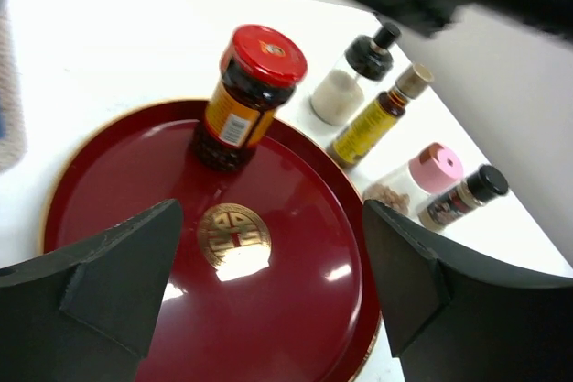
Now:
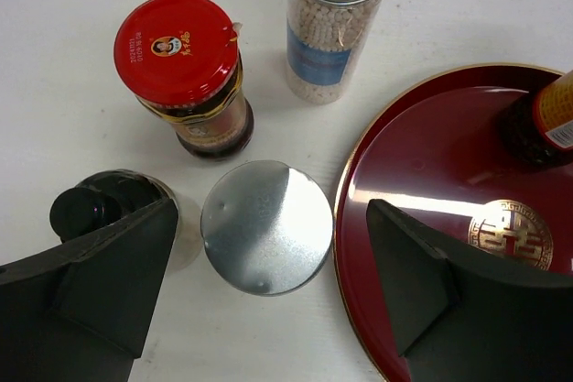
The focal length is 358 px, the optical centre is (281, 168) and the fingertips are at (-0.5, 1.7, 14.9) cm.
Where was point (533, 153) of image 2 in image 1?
[222, 159]
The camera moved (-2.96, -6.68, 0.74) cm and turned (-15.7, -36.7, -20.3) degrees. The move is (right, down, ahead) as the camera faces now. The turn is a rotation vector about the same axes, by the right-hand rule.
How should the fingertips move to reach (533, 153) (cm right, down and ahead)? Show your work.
Same point in image 1: (222, 159)
Lens distortion: small
With the camera's turn undone = (222, 159) rotated by (15.7, 36.7, 20.3) degrees = (495, 72)
Shift in y = 72 - 153 = -81 px
Pixels from centre = 72 - 168 = -96 px
Depth = (focal length · move down - pixels from centre · move ahead) / shift = (358 · (-6.68) - (-96) · 0.74) / (-81) = (-2391.44 - (-71.04)) / (-81) = -2320.4 / (-81) = 28.6 cm
Right of the camera ≈ 20.4 cm
Down from the camera ≈ -1.2 cm
Offset = (right, down, depth) - fingertips = (20.4, -1.2, 28.6) - (-0.5, 1.7, 14.9) = (20.9, -2.9, 13.7) cm
Is that point where the fingertips would close? no
